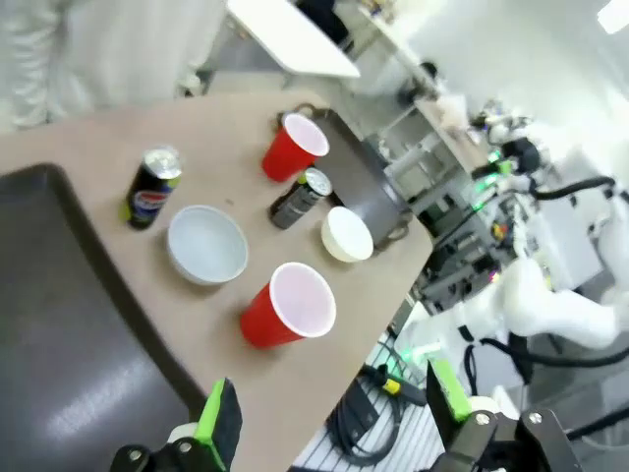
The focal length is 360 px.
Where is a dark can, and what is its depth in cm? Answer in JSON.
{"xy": [300, 197], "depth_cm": 55.4}
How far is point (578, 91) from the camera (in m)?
2.98
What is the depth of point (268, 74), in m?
2.71
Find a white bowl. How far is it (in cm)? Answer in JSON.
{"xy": [206, 243], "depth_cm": 49.5}
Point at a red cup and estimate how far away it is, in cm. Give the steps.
Position in the image: (290, 305)
Edges: (241, 313), (332, 293)
Apparent size = √((332 − 241)² + (313 − 293)²) = 93 px
Real size ≈ 12.4 cm
Distance from the camera = focal length × real size / apparent size = 360 × 12.4 / 93 = 48.0 cm
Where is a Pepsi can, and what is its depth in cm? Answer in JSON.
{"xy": [152, 187], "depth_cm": 37.5}
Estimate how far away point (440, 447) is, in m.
0.81
